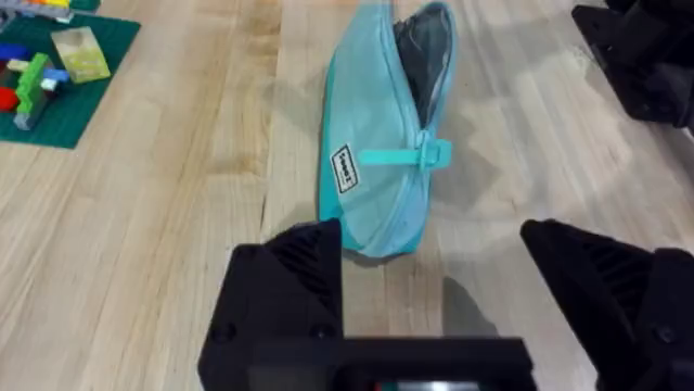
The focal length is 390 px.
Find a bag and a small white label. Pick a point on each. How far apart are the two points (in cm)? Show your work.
Bag: at (394, 60), depth: about 25.6 cm
Small white label: at (343, 162), depth: about 27.6 cm
Offset in the image plane: about 7.2 cm
Depth offset = 27.6 - 25.6 = 2.0 cm
Distance = sqrt(offset in the image plane^2 + depth offset^2) = sqrt(7.2^2 + 2.0^2) = 7.5 cm
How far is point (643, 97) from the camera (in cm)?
43.2
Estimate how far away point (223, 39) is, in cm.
39.7
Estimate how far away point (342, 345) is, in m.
0.099
